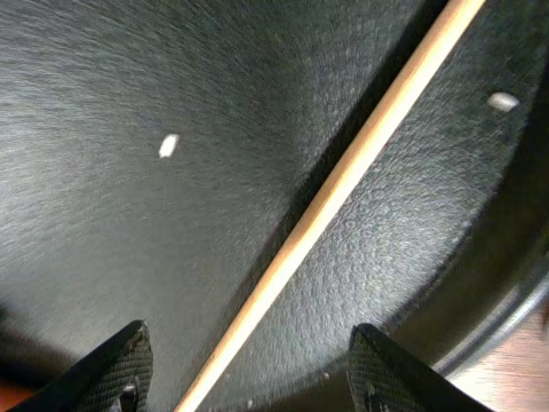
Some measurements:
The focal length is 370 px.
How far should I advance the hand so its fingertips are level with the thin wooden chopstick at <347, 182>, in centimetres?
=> 3 centimetres
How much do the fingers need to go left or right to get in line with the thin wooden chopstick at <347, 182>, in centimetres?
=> right 3 centimetres
